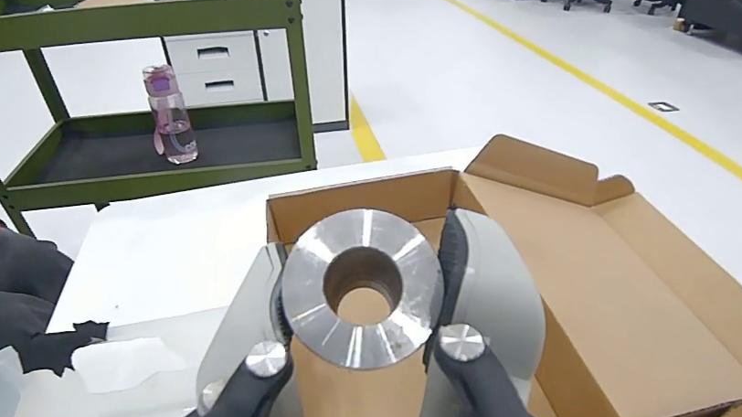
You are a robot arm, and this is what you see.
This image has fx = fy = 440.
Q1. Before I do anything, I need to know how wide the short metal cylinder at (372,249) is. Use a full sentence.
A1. The width across the short metal cylinder at (372,249) works out to 0.040 m.

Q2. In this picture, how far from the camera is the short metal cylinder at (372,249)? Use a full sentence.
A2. The estimated depth of the short metal cylinder at (372,249) from the camera is 0.112 m.

